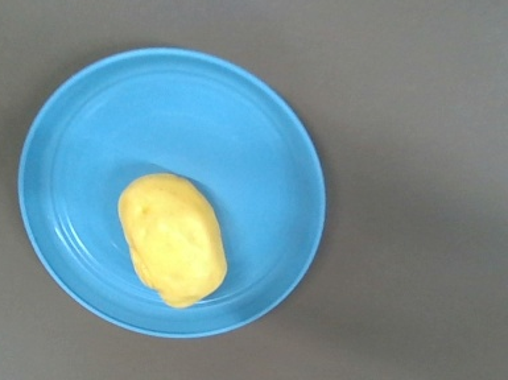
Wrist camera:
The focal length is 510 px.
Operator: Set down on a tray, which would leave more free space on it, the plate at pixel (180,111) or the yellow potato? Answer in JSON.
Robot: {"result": "the yellow potato"}
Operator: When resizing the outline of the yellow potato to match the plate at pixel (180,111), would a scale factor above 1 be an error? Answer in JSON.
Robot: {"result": "no"}
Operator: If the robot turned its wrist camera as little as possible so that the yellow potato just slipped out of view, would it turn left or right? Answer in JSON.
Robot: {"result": "right"}
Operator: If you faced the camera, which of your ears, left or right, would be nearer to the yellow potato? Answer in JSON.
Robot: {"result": "right"}
